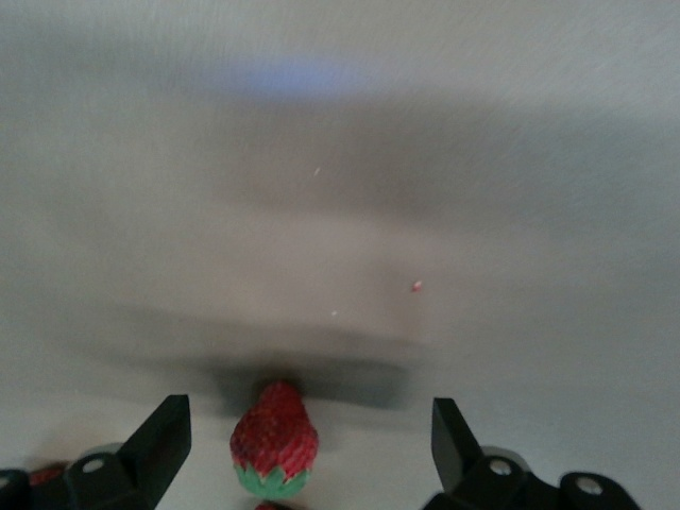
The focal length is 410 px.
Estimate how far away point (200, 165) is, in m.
0.125
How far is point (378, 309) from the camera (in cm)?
14.6
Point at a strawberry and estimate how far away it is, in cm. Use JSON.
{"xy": [274, 438], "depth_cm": 14.2}
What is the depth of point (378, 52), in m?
0.112
